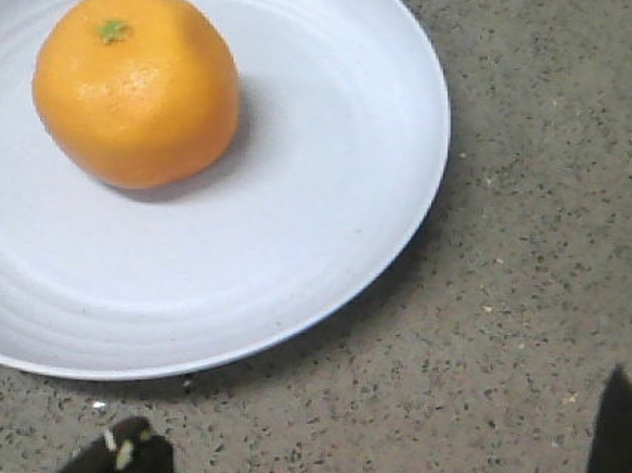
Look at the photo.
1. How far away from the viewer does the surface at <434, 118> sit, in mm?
Around 289 mm
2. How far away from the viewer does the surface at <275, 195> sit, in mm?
Around 298 mm
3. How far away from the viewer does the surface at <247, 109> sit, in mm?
Around 325 mm
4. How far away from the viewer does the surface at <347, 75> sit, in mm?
Around 329 mm
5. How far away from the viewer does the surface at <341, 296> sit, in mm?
Around 244 mm
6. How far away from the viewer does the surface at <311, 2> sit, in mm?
Around 341 mm
